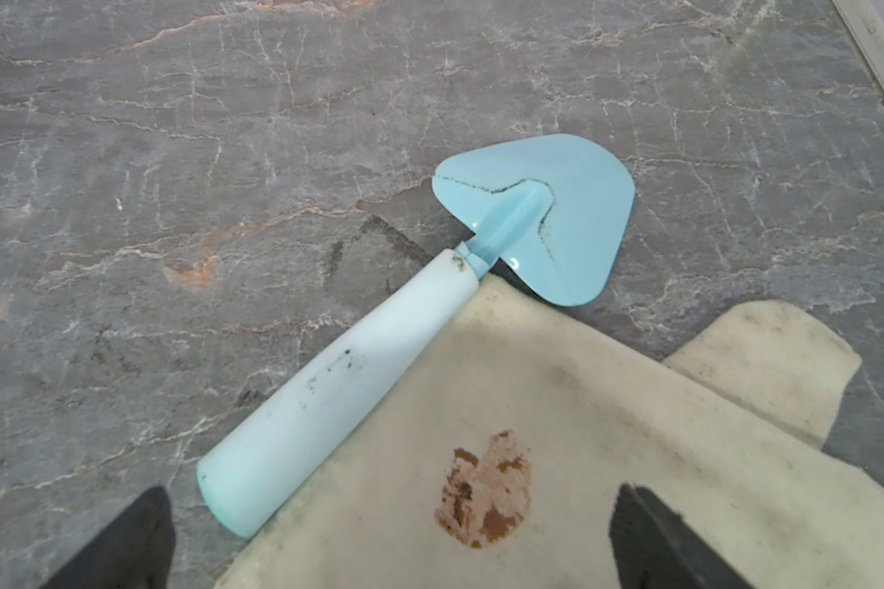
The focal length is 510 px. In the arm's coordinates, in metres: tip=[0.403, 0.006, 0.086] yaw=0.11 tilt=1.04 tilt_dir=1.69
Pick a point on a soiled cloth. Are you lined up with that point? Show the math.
Soiled cloth: at (410, 583)
Going straight down, the gripper lands at: (395, 545)
Gap right in the image ≈ 0.004 m
Gap up in the image ≈ -0.009 m
Image right, in the arm's axes = (cos(yaw), sin(yaw)) = (cos(0.11), sin(0.11)) = (0.994, 0.110)
Image up, in the arm's axes = (-sin(yaw), cos(yaw)) = (-0.110, 0.994)
Move = gap right × image right + gap up × image up = 0.004 × (0.994, 0.110) + (-0.009) × (-0.110, 0.994) = (0.005, -0.009) m
Target = tip + move = (0.403, 0.006) + (0.005, -0.009) = (0.408, -0.003) m
Distance to move = √(0.005² + (-0.009)²) = 0.010 m
Lined up (within 0.02 m)? 0.010 < 0.02, so yes
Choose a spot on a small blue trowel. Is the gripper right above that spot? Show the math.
Small blue trowel: at (541, 196)
Going straight down, the gripper lands at: (395, 545)
Gap right in the image ≈ 0.054 m
Gap up in the image ≈ 0.106 m
Image right, in the arm's axes = (cos(yaw), sin(yaw)) = (cos(0.11), sin(0.11)) = (0.994, 0.110)
Image up, in the arm's axes = (-sin(yaw), cos(yaw)) = (-0.110, 0.994)
Move = gap right × image right + gap up × image up = 0.054 × (0.994, 0.110) + 0.106 × (-0.110, 0.994) = (0.042, 0.111) m
Target = tip + move = (0.403, 0.006) + (0.042, 0.111) = (0.445, 0.117) m
Distance to move = √(0.042² + 0.111²) = 0.119 m
Lined up (within 0.02 m)? 0.119 ≥ 0.02, so no
